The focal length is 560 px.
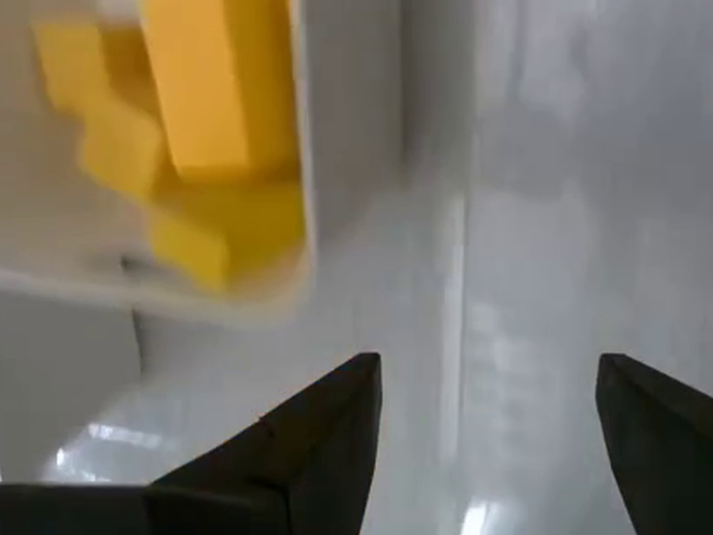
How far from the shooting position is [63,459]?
1.147ft

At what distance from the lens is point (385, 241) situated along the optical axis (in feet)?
0.720

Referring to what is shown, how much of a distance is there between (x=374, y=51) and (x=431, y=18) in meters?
0.043

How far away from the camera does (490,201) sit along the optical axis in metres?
0.197

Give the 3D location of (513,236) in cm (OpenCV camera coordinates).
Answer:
(5.7, -1.1, 19.8)

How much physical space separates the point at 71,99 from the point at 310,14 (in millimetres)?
132

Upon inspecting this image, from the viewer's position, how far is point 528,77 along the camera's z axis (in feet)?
0.588

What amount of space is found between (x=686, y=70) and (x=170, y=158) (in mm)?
162

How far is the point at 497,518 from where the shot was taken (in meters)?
0.241

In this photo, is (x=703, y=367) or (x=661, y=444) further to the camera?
(x=703, y=367)

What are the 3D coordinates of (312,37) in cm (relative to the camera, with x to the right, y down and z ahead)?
(-0.9, -4.7, 11.8)

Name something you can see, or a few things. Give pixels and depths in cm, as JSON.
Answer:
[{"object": "white bin", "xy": [324, 175], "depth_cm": 13.2}, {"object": "yellow blocks", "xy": [201, 109], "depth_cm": 17.2}]

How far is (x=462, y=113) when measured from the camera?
0.629ft

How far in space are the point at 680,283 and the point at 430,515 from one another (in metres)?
0.155

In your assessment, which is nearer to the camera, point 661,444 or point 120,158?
point 661,444

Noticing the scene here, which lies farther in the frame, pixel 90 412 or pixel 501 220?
pixel 90 412

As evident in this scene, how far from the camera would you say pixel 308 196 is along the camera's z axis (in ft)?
0.414

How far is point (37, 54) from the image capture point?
0.694 ft
